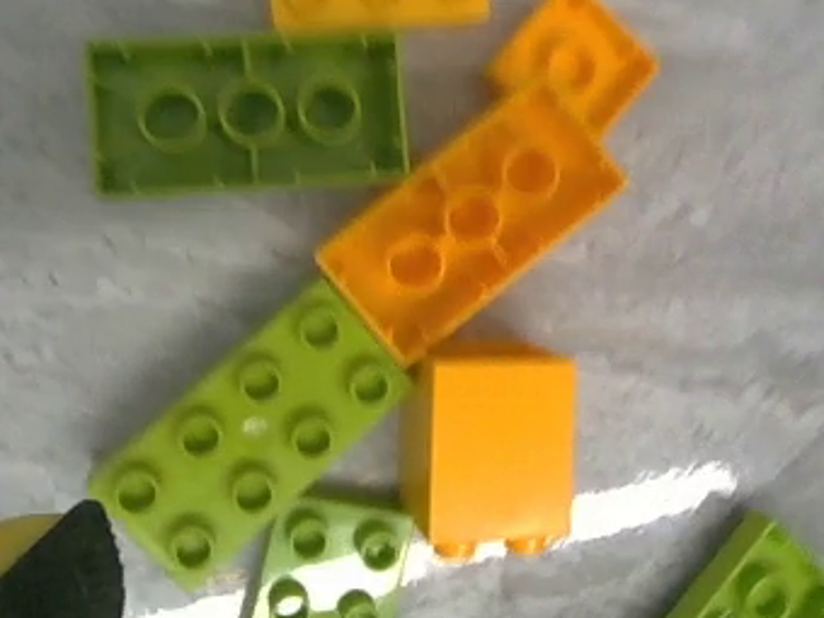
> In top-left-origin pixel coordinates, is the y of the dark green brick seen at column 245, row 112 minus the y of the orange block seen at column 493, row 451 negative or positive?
Negative.
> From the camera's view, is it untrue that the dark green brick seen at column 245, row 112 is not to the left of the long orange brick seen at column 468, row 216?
Yes.
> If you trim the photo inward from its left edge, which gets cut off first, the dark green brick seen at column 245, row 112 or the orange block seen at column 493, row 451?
The dark green brick.
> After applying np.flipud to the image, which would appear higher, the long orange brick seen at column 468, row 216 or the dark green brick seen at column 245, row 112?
The long orange brick.
